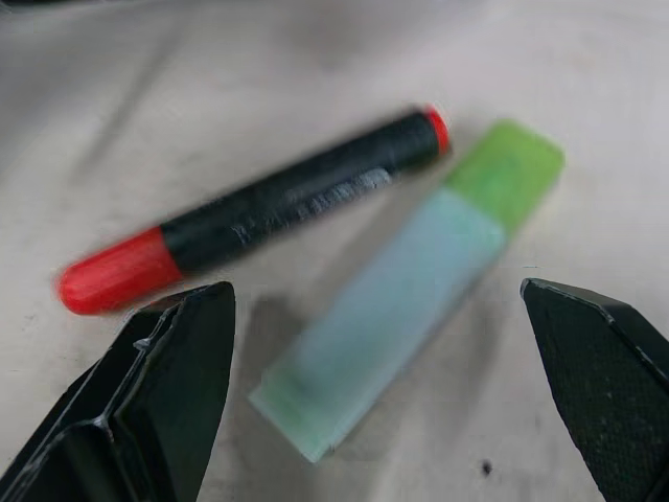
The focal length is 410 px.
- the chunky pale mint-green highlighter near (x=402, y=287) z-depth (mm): 111
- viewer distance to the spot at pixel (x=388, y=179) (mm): 131
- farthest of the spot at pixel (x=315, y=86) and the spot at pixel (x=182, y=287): spot at pixel (x=315, y=86)
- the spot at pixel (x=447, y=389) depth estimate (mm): 107
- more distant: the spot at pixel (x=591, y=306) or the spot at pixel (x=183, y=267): spot at pixel (x=183, y=267)
